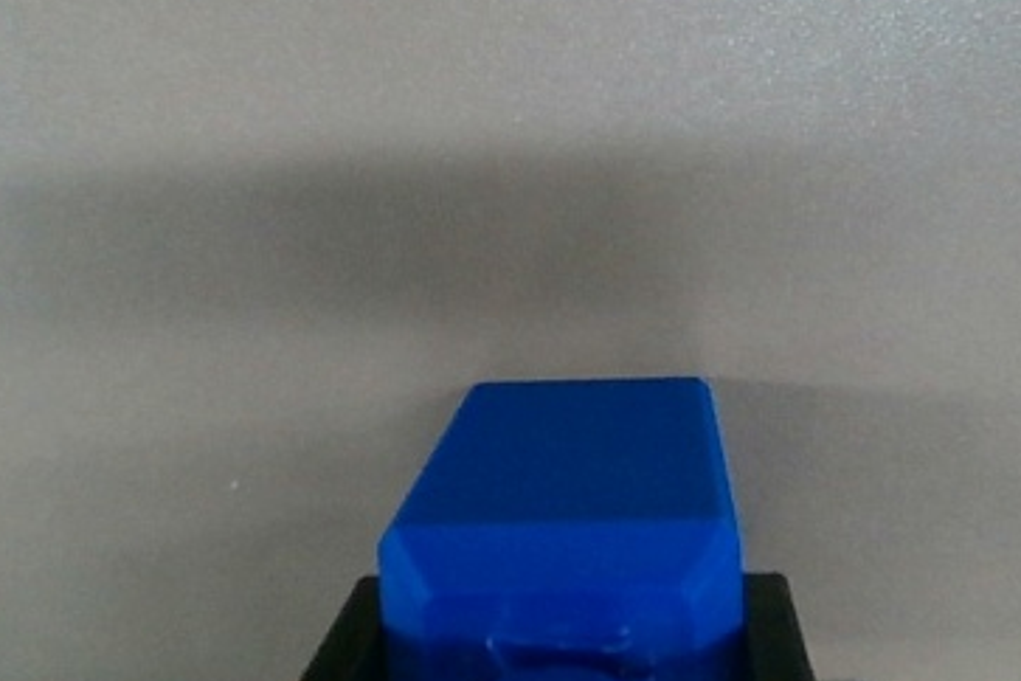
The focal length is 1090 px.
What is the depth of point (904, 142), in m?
0.191
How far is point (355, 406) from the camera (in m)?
0.198
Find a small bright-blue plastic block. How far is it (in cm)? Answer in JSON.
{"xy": [563, 544], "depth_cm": 13.8}
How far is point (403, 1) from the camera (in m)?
0.189
